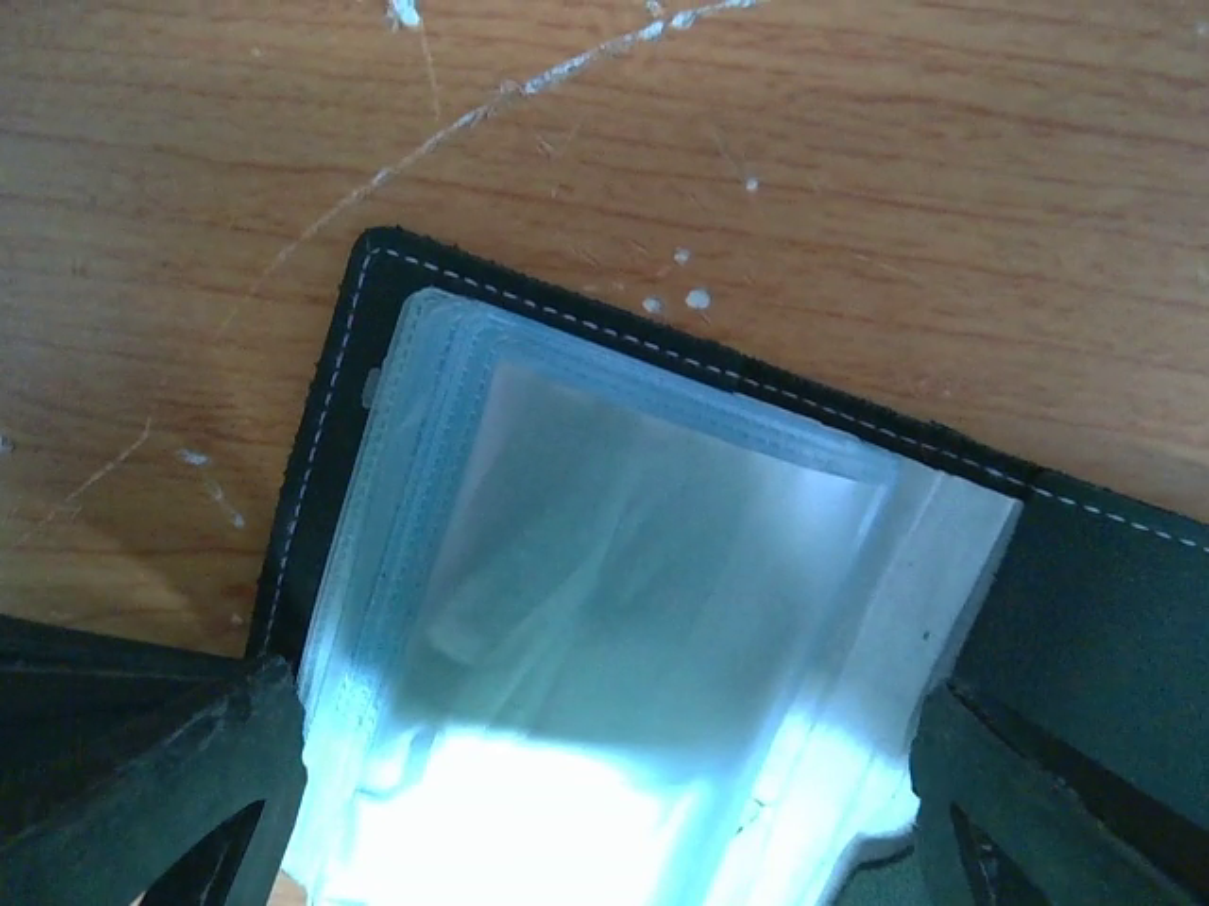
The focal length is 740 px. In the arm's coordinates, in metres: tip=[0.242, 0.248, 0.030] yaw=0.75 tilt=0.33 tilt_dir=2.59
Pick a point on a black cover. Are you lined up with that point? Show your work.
Black cover: at (1115, 623)
Going straight down, the gripper lands at: (621, 664)
Error right in the image: about 0.069 m
Error up in the image: about 0.007 m
Image right, in the arm's axes = (cos(yaw), sin(yaw)) = (cos(0.75), sin(0.75)) = (0.732, 0.682)
Image up, in the arm's axes = (-sin(yaw), cos(yaw)) = (-0.682, 0.732)
Move = error right * image right + error up * image up = 0.069 * (0.732, 0.682) + 0.007 * (-0.682, 0.732) = (0.046, 0.052) m
Goal = tip + move = (0.242, 0.248) + (0.046, 0.052) = (0.288, 0.300) m
Length of the move = sqrt(0.046^2 + 0.052^2) = 0.069 m
Lined up (within 0.02 m)? 0.069 >= 0.02, so no
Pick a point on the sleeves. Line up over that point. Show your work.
Sleeves: at (643, 550)
Going straight down, the gripper lands at: (621, 664)
Error right in the image: about 0.004 m
Error up in the image: about 0.017 m
Image right, in the arm's axes = (cos(yaw), sin(yaw)) = (cos(0.75), sin(0.75)) = (0.732, 0.682)
Image up, in the arm's axes = (-sin(yaw), cos(yaw)) = (-0.682, 0.732)
Move = error right * image right + error up * image up = 0.004 * (0.732, 0.682) + 0.017 * (-0.682, 0.732) = (-0.009, 0.015) m
Goal = tip + move = (0.242, 0.248) + (-0.009, 0.015) = (0.233, 0.263) m
Length of the move = sqrt((-0.009)^2 + 0.015^2) = 0.017 m
Lined up before moving (within 0.02 m)? 0.017 < 0.02, so yes
